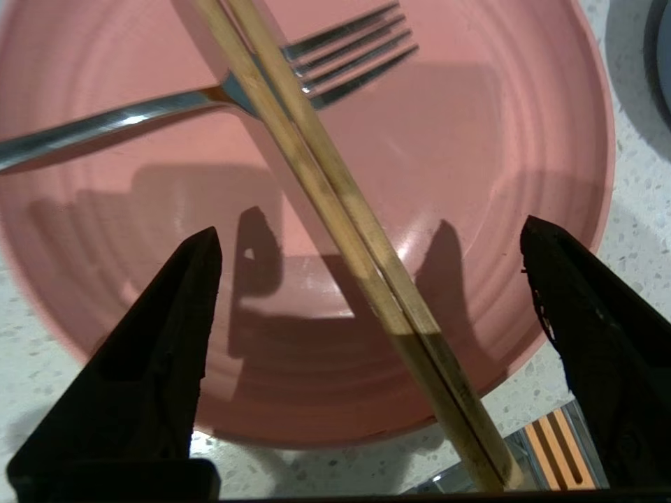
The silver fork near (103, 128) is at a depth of 6 inches.
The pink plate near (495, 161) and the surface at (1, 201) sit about 7 inches from each other.
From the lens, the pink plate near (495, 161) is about 7 inches away.
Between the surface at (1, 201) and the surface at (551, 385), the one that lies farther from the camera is the surface at (551, 385).
